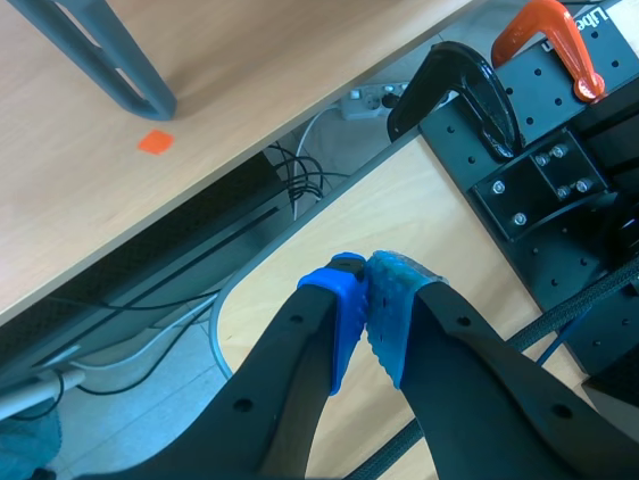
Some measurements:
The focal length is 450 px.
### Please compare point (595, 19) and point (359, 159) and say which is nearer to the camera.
Point (595, 19)

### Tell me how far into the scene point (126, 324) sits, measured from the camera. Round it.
0.76 m

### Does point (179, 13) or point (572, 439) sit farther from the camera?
Point (179, 13)

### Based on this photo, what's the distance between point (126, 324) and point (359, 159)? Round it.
0.66 m

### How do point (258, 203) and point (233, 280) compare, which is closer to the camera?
Point (233, 280)

